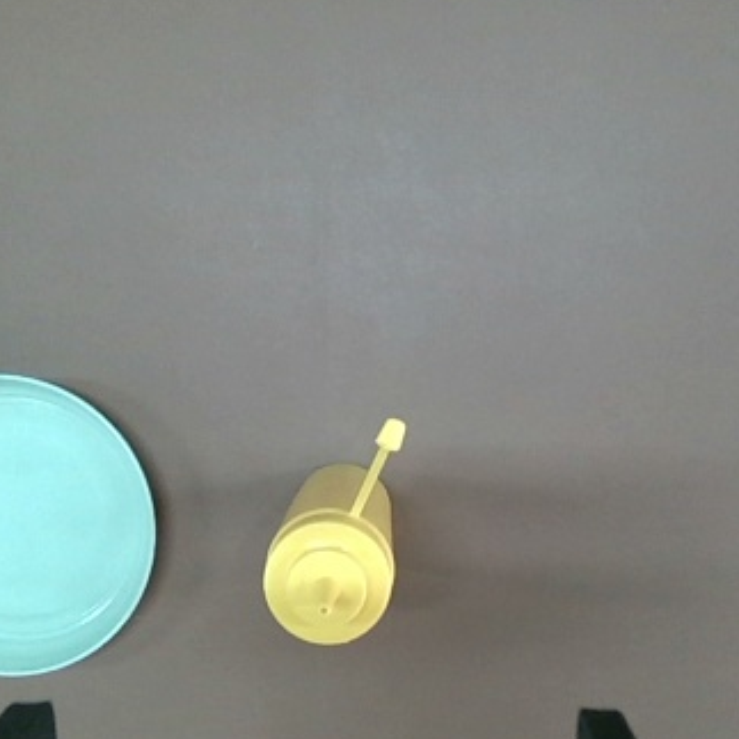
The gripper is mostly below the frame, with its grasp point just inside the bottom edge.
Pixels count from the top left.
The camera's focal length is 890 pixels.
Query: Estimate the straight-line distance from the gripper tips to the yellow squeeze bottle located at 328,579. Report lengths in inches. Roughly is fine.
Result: 10
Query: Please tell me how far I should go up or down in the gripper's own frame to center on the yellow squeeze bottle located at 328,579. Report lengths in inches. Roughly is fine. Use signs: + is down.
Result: 2
